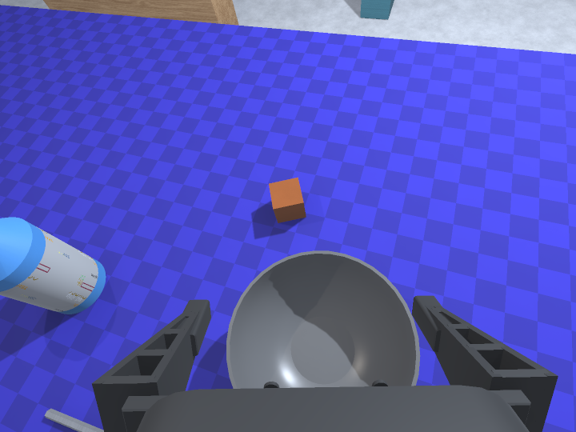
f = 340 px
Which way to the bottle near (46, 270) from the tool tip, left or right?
It's left for the bottle near (46, 270).
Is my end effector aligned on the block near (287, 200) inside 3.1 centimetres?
Yes.
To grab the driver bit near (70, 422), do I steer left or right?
I'd say left.
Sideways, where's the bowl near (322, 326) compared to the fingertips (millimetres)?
Looks like 23 millimetres right.
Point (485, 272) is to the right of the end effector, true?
Yes.
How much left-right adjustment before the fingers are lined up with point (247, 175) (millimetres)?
Just about 67 millimetres left.
